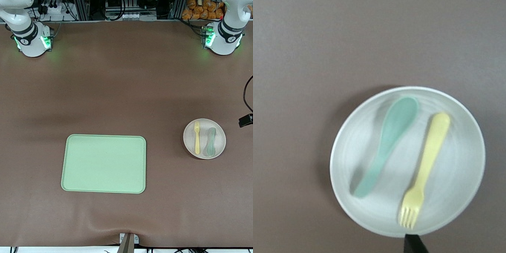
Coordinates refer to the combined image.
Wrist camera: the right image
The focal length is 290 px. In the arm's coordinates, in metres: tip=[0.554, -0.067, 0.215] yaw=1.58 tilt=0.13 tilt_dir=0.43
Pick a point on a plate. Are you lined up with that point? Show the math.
Plate: pixel (461, 182)
Going straight down, the gripper lands at: (321, 155)
Offset right in the image ~ 0.191 m
Offset up in the image ~ -0.043 m
Image right, in the arm's axes = (cos(yaw), sin(yaw)) = (cos(1.58), sin(1.58)) = (-0.009, 1.000)
Image up, in the arm's axes = (-sin(yaw), cos(yaw)) = (-1.000, -0.009)
Move = offset right * image right + offset up * image up = 0.191 * (-0.009, 1.000) + (-0.043) * (-1.000, -0.009) = (0.041, 0.191) m
Goal = tip + move = (0.554, -0.067) + (0.041, 0.191) = (0.595, 0.124) m
Length of the move = sqrt(0.041**2 + 0.191**2) = 0.195 m
Lined up (within 0.02 m)? 0.195 >= 0.02, so no
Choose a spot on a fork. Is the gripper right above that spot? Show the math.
Fork: pixel (424, 169)
Going straight down, the gripper lands at: (321, 155)
Offset right in the image ~ 0.138 m
Offset up in the image ~ -0.022 m
Image right, in the arm's axes = (cos(yaw), sin(yaw)) = (cos(1.58), sin(1.58)) = (-0.009, 1.000)
Image up, in the arm's axes = (-sin(yaw), cos(yaw)) = (-1.000, -0.009)
Move = offset right * image right + offset up * image up = 0.138 * (-0.009, 1.000) + (-0.022) * (-1.000, -0.009) = (0.021, 0.138) m
Goal = tip + move = (0.554, -0.067) + (0.021, 0.138) = (0.575, 0.071) m
Length of the move = sqrt(0.021**2 + 0.138**2) = 0.140 m
Lined up (within 0.02 m)? 0.140 >= 0.02, so no
